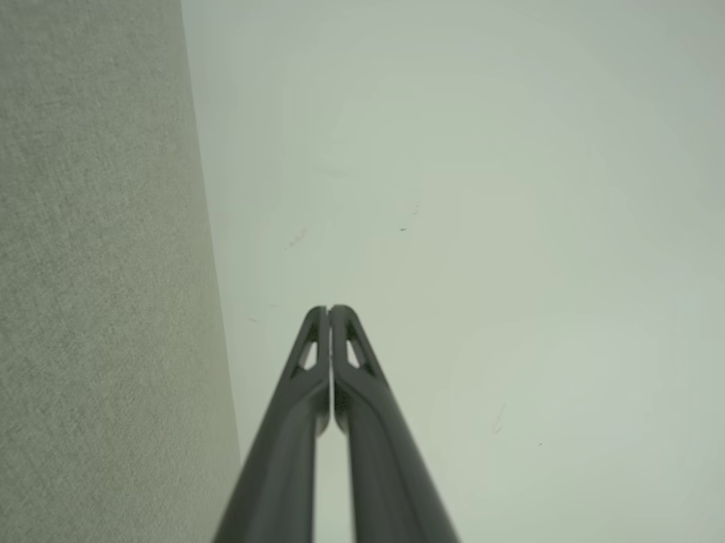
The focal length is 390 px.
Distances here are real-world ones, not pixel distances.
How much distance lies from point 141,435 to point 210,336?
0.415 ft

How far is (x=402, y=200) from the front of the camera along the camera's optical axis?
1.767 feet

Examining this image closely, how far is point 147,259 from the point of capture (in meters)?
0.210

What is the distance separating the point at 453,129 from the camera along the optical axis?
50.5 cm

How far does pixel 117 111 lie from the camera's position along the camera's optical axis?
174mm

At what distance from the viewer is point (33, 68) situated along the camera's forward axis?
4.80 inches

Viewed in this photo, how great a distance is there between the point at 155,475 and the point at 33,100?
223mm

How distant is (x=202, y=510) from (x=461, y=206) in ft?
1.491

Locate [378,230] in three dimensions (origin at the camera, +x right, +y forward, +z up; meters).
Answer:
(0.021, 0.554, 0.056)

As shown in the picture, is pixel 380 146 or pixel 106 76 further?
pixel 380 146

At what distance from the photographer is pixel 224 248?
1.914ft

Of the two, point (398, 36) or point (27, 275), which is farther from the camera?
point (398, 36)

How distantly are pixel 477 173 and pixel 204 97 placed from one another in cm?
37.2

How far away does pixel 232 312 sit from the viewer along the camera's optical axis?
633 mm

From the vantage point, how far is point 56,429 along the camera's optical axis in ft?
0.476

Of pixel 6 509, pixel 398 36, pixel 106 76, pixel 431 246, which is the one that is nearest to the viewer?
pixel 6 509

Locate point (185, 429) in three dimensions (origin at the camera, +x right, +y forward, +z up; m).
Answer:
(-0.132, 0.282, -0.119)

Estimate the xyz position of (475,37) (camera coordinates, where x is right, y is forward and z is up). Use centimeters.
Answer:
(13.3, 46.7, 27.6)

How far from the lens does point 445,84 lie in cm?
48.7

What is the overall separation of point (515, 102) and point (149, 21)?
1.396 feet

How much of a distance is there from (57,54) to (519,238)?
53.9 centimetres

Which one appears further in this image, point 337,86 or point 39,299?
point 337,86

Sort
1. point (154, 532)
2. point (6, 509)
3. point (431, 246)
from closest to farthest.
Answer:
point (6, 509) < point (154, 532) < point (431, 246)
